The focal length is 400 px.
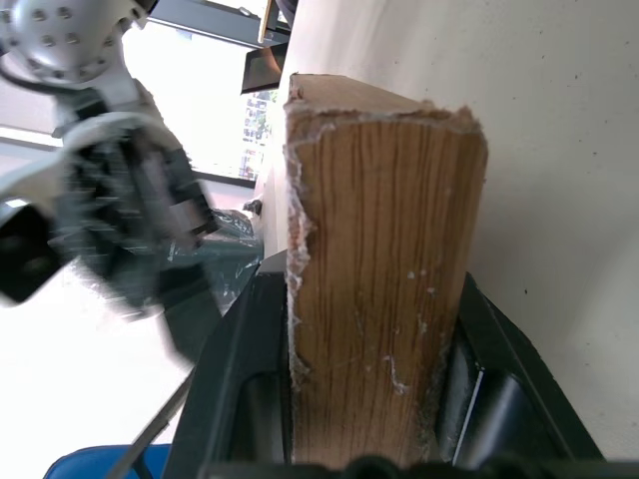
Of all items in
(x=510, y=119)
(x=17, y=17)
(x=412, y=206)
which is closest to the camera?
(x=412, y=206)

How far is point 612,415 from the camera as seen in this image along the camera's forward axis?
67mm

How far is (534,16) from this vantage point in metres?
0.097

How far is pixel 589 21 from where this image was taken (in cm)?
8.2

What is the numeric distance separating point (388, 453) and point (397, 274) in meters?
0.039

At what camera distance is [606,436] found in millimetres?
68

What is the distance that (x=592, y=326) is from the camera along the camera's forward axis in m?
0.071

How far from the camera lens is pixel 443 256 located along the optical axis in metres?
0.062

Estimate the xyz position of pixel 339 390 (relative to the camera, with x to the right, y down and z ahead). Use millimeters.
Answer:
(3, 26, 67)

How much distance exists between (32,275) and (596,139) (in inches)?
8.51

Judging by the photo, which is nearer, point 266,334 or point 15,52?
point 266,334

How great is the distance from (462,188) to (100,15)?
230 mm

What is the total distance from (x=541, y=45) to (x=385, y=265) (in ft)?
0.245

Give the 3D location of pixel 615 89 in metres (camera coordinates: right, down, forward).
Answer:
(0.056, -0.029, 0.074)

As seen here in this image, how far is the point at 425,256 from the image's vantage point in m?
0.061

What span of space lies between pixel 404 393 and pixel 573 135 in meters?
0.063

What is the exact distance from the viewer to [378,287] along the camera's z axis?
0.201 feet

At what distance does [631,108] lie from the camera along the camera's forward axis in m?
0.071

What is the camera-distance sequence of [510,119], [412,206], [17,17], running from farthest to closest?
[17,17] > [510,119] > [412,206]

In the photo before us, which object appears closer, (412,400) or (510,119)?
(412,400)

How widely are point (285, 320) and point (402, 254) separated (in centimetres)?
2.5

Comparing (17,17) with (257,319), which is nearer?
(257,319)

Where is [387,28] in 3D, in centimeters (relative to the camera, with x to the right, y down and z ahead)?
(3.4, -10.7, 19.5)
